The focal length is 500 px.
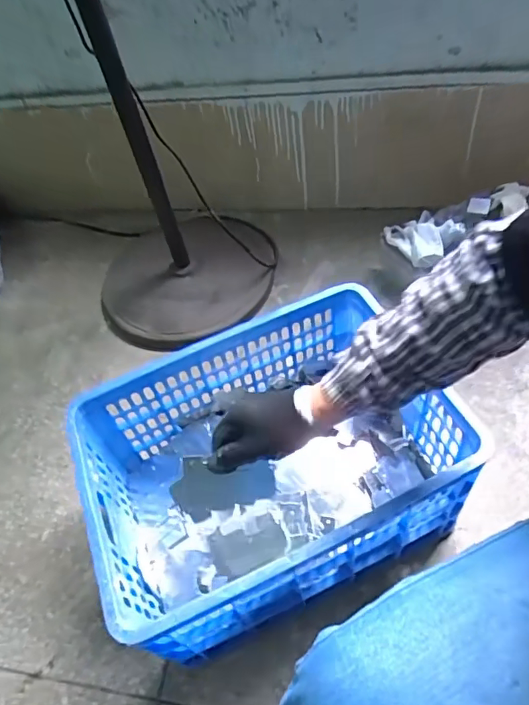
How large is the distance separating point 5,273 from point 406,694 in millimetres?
1172

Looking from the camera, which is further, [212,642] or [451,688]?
[212,642]

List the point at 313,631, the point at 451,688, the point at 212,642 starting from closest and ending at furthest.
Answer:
the point at 451,688 < the point at 212,642 < the point at 313,631

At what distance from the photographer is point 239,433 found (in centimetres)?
56.0

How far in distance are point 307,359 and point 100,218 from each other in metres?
0.73

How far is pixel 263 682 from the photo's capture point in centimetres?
70.3

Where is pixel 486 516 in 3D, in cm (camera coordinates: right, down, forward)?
(35.4, 26.1, 79.4)

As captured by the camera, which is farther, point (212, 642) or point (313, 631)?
point (313, 631)

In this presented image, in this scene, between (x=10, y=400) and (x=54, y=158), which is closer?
(x=10, y=400)

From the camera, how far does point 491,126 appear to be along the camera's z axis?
1039mm

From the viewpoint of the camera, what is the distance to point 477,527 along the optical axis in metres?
0.79

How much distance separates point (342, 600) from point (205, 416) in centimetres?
36.1

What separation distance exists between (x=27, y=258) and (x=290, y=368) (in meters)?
0.73

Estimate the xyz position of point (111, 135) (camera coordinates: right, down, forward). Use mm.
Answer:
(-340, -481, 1103)

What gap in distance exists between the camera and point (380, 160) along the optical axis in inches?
44.85

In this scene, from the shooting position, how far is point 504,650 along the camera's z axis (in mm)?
305

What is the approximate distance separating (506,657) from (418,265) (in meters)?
0.79

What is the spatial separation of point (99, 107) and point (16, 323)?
497 mm

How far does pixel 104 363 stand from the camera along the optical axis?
1.05 meters

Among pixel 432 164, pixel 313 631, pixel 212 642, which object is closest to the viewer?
pixel 212 642

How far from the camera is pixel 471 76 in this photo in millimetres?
955

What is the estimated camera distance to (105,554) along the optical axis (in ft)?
1.91

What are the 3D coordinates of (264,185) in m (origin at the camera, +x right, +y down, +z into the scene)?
(-0.001, -0.400, 1.196)
